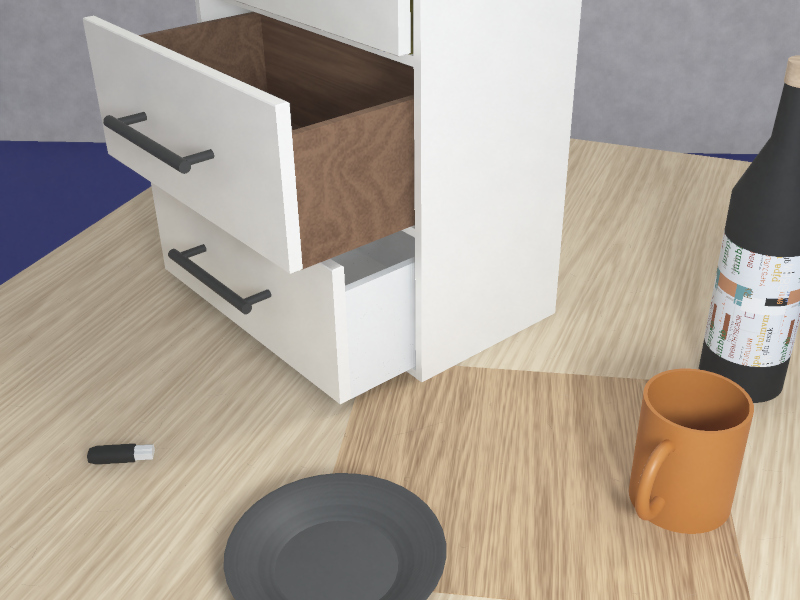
How far away from the viewer does the spot at pixel (560, 47) sit? -> 810 mm.
Given 300 mm, is the spot at pixel (588, 582) nearer the camera than that? -> Nope.
what is distance of the mug seen at (687, 453) to the camera -> 664 mm.
distance camera the plate seen at (336, 543) -> 693 mm.
